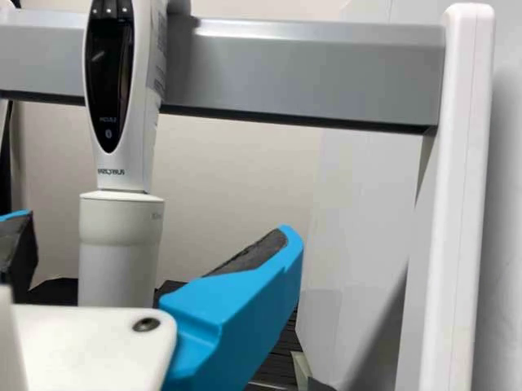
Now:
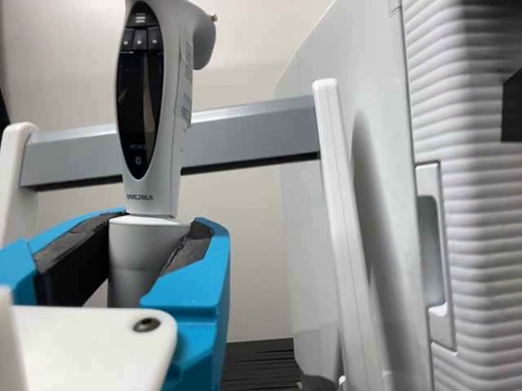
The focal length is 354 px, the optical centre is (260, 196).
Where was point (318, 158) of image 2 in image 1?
[427, 134]
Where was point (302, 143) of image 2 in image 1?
[410, 107]
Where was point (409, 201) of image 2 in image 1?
out of view
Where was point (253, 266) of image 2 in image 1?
[263, 212]
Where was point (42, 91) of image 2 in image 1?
out of view
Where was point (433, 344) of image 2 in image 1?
out of view
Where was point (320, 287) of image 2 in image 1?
[353, 281]
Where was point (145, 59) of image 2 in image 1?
moved
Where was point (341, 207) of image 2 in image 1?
[457, 229]
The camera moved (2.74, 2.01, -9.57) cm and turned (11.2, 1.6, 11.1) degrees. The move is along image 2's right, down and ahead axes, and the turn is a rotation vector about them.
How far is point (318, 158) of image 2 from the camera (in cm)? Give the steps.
Same point in image 1: (427, 134)
Lens distortion: small
Corrected for the turn = (427, 134) rotated by (-11.2, -1.6, -11.1) degrees = (404, 175)
Shift in x = 404 − 318 = 86 px
Pixels from centre = 404 − 260 = 144 px
Depth = (focal length × move right − pixels from centre × move ahead) / shift = (354 × 2.74 − 144 × (-9.57)) / 86 = (969.96 − (-1378.08)) / 86 = 2348.04 / 86 = 27.3 cm
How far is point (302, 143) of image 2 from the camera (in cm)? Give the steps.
Same point in image 1: (410, 107)
Lens distortion: small
Corrected for the turn = (410, 107) rotated by (-11.2, -1.6, -11.1) degrees = (381, 153)
Shift in x = 381 − 302 = 79 px
Pixels from centre = 381 − 260 = 121 px
Depth = (focal length × move right − pixels from centre × move ahead) / shift = (354 × 2.74 − 121 × (-9.57)) / 79 = (969.96 − (-1157.97)) / 79 = 2127.93 / 79 = 26.9 cm
